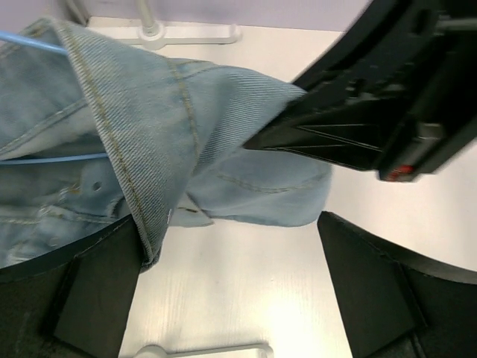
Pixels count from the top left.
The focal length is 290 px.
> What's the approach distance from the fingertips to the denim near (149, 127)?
approximately 0.017m
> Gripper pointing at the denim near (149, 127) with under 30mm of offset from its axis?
no
